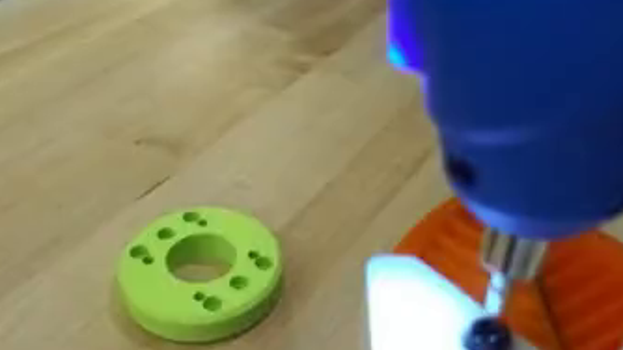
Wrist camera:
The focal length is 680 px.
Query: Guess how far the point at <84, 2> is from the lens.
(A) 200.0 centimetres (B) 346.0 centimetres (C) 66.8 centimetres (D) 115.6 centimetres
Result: (C)
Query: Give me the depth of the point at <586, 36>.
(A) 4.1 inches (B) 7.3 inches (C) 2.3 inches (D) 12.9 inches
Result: (A)
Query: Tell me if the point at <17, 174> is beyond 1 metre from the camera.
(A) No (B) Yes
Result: (A)
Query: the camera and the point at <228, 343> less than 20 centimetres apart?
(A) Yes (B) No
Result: (B)
